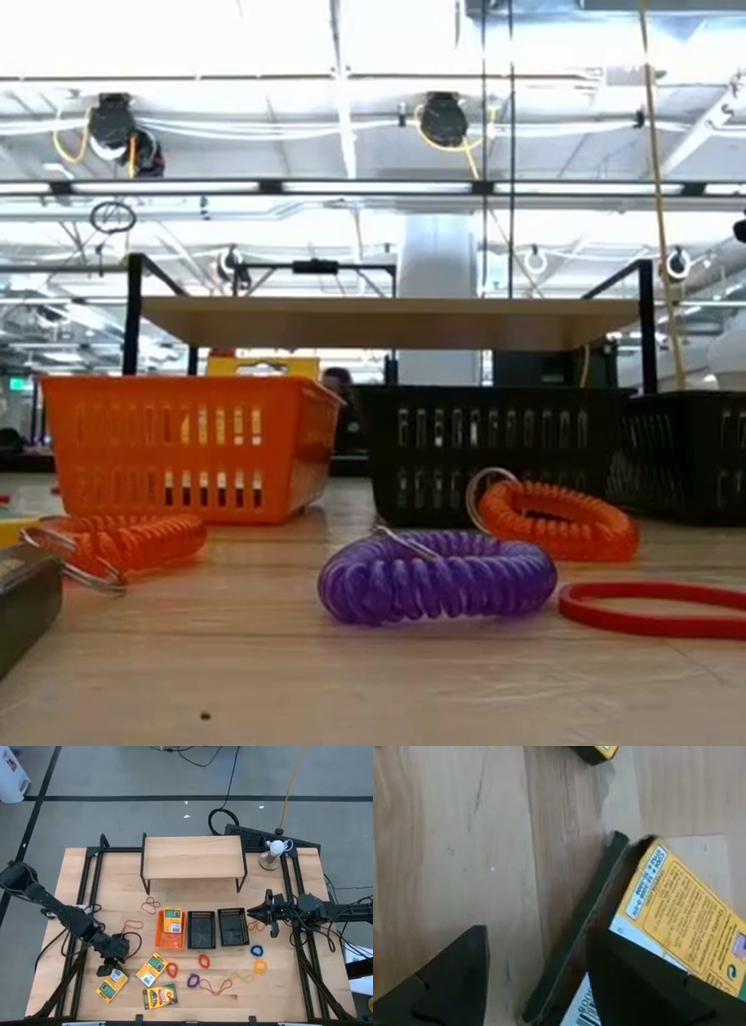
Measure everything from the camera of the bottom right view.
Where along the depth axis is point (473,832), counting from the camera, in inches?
4.3 inches
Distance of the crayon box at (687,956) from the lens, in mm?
136 millimeters
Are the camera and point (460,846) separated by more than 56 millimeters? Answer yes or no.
yes
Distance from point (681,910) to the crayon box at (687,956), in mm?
16 millimeters
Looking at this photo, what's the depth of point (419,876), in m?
0.099 meters
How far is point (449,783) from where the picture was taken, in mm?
104 millimeters
